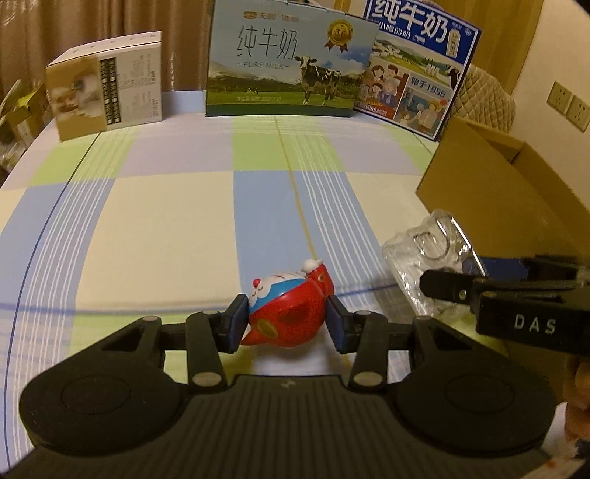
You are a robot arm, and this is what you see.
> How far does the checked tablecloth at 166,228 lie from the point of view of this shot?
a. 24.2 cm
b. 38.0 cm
a
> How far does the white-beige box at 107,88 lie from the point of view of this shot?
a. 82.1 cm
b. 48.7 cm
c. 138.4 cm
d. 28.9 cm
d
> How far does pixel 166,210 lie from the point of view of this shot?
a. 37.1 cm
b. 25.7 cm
b
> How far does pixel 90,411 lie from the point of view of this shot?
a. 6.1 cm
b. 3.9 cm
b
